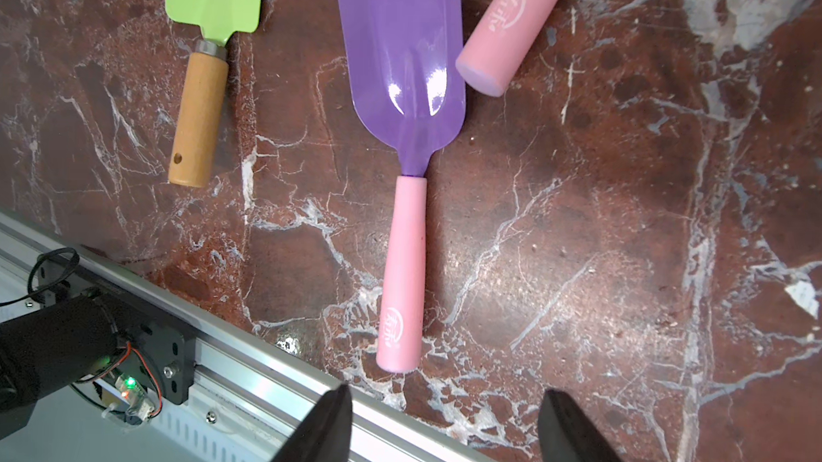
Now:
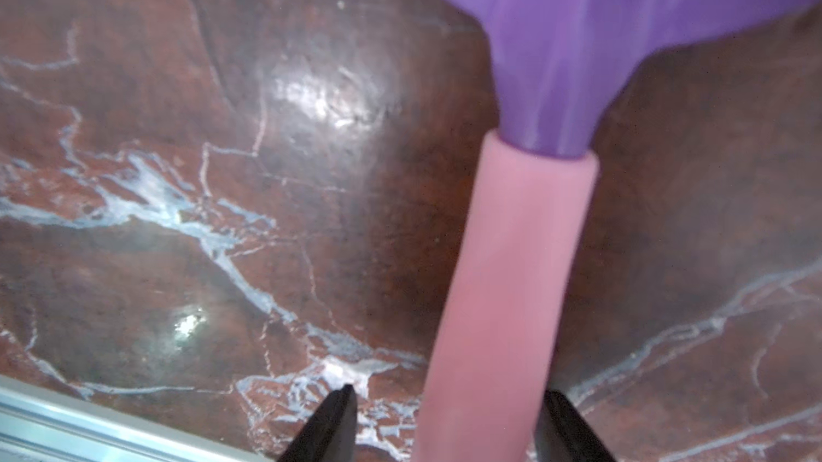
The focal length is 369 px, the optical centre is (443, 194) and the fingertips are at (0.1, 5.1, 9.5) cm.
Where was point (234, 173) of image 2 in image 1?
[336, 202]
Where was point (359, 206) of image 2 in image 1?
[372, 210]
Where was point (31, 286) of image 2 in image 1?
[258, 261]
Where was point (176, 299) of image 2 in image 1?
[308, 261]
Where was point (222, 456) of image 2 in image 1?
[307, 376]
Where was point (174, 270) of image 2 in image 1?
[310, 246]
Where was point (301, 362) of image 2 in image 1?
[350, 292]
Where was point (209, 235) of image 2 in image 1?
[325, 227]
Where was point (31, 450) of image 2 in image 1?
[216, 382]
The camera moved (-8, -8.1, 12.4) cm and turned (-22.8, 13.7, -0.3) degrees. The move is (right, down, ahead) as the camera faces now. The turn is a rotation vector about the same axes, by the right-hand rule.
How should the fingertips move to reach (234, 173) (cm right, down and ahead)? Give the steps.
Match in image 1: (336, 202)
Lens distortion: small
Corrected for the turn = (336, 202) rotated by (22.8, -13.7, 0.3) degrees = (217, 38)
Disparity in y = 38 - 173 = -135 px
Pixels from centre = 38 - 194 = -156 px
Depth = (focal length × move down - pixels from centre × move ahead) / disparity = (369 × (-8.1) - (-156) × 12.4) / (-135) = (-2988.9 - (-1934.4)) / (-135) = -1054.5 / (-135) = 7.8 cm
Right of the camera = (x - centre x) × depth / focal length = (234 - 443) × 7.8 / 369 = -4.4 cm
Down from the camera = (y - centre y) × depth / focal length = (173 - 194) × 7.8 / 369 = -0.4 cm
Offset = (right, down, depth) - fingertips = (-4.4, -0.4, 7.8) - (0.1, 5.1, 9.5) = (-4.5, -5.5, -1.7) cm
Would closing now pinch that exact spot? no
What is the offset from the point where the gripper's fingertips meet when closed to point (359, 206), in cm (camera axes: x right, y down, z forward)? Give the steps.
Match in image 1: (372, 210)
Lens distortion: small
Corrected for the turn = (372, 210) rotated by (22.8, -13.7, 0.3) degrees = (265, 51)
Disparity in y = 51 - 206 = -155 px
Pixels from centre = 51 - 194 = -143 px
Depth = (focal length × move down - pixels from centre × move ahead) / disparity = (369 × (-8.1) - (-143) × 12.4) / (-155) = (-2988.9 - (-1773.2)) / (-155) = -1215.7 / (-155) = 7.8 cm
Right of the camera = (x - centre x) × depth / focal length = (359 - 443) × 7.8 / 369 = -1.8 cm
Down from the camera = (y - centre y) × depth / focal length = (206 - 194) × 7.8 / 369 = 0.3 cm
Offset = (right, down, depth) - fingertips = (-1.8, 0.3, 7.8) - (0.1, 5.1, 9.5) = (-1.9, -4.8, -1.7) cm
Would closing now pinch that exact spot? no
